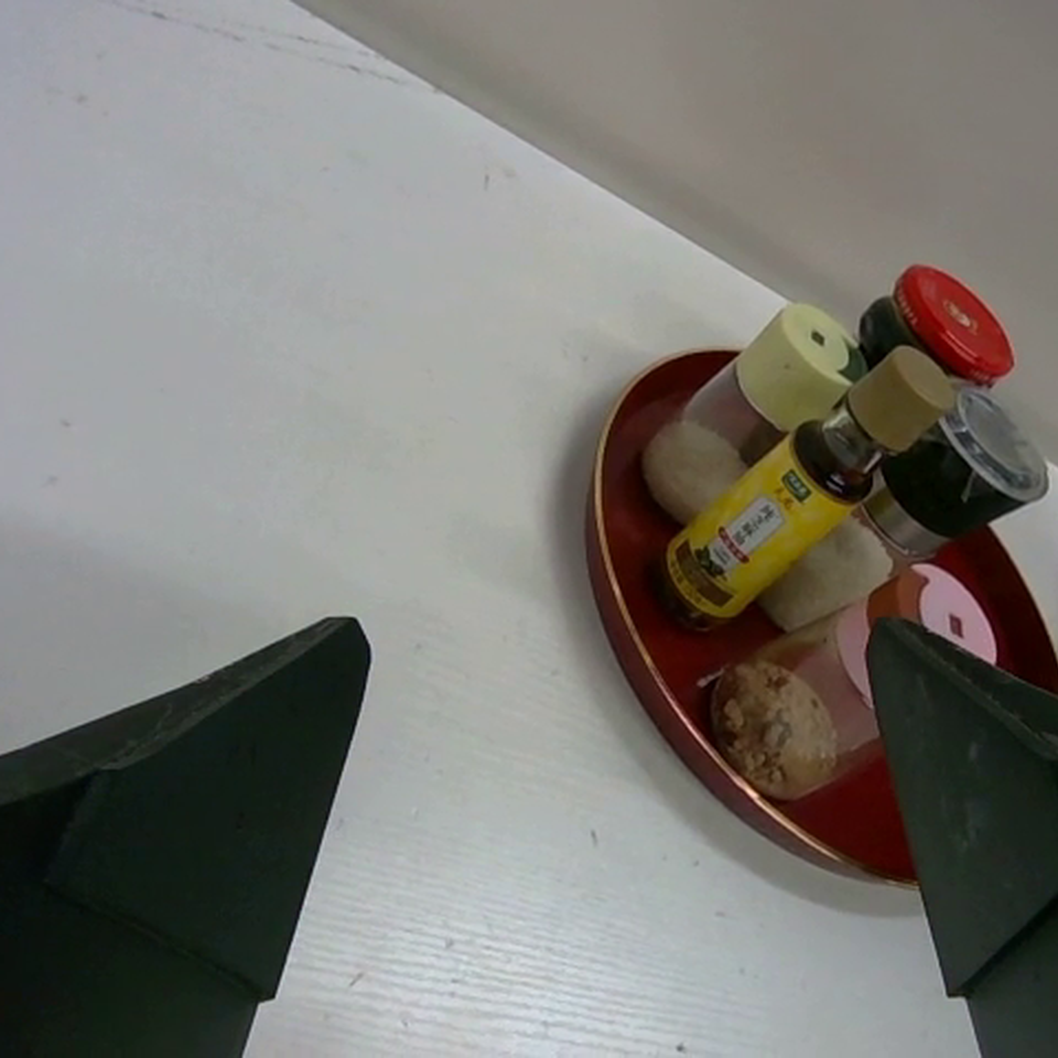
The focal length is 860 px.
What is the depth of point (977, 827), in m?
0.10
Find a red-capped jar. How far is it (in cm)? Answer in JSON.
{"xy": [933, 314], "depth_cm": 36.8}
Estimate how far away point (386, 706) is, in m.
0.29
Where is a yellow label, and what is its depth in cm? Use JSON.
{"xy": [752, 534], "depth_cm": 33.5}
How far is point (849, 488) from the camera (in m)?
0.31
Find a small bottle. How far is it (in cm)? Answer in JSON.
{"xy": [805, 486], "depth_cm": 31.4}
